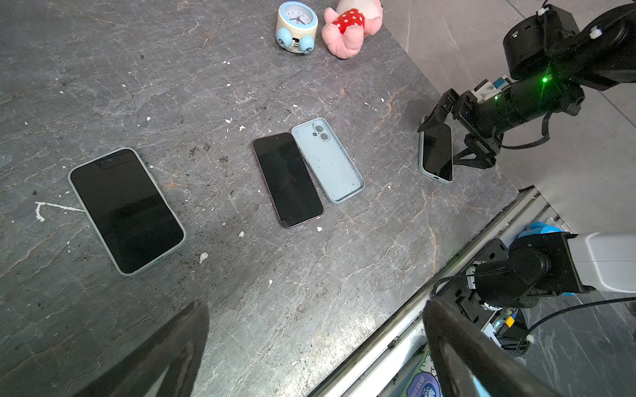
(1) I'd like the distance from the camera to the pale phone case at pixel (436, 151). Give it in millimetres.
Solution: About 472 millimetres
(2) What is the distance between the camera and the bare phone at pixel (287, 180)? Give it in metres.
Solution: About 0.350 metres
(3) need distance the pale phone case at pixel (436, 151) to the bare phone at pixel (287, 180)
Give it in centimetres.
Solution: About 32.9 centimetres
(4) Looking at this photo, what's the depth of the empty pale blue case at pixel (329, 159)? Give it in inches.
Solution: About 15.5 inches
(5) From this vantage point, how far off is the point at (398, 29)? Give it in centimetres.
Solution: About 66.0 centimetres
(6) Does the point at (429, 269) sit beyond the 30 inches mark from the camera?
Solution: No
